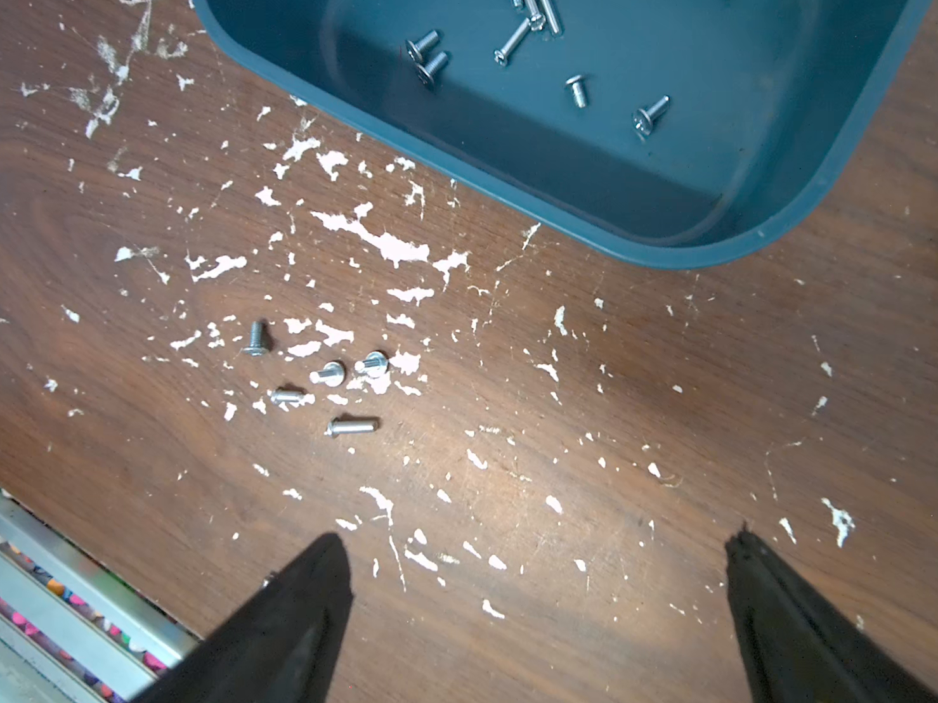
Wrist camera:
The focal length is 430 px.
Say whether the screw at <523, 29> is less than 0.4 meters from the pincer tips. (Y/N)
Y
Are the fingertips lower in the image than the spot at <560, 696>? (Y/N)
N
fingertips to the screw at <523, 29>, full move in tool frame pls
0.006 meters to the left / 0.112 meters up / 0.174 meters forward
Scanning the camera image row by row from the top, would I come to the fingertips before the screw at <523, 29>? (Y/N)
N
